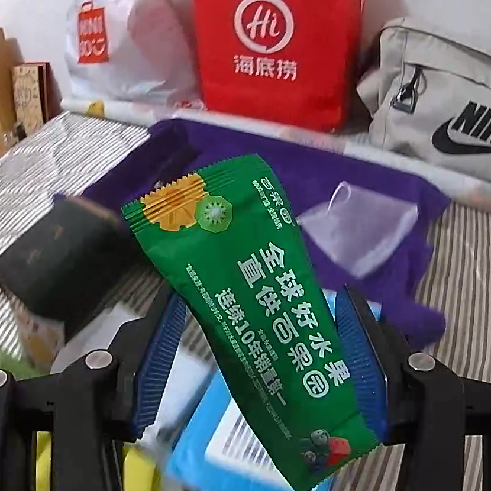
If the Miniso plastic bag at (126,42) were picked up and set down at the red paper bag at (277,7), it would have traveled across the image to the right.
Camera depth of the green snack packet relative to the Miniso plastic bag at (126,42): closer.
The Miniso plastic bag at (126,42) sits, compared with the green snack packet, to the left in the photo.
the depth move for the green snack packet to reach the red paper bag at (277,7), relative to the camera, is farther
The answer for where the red paper bag at (277,7) is vertically in the image relative to the green snack packet is up.
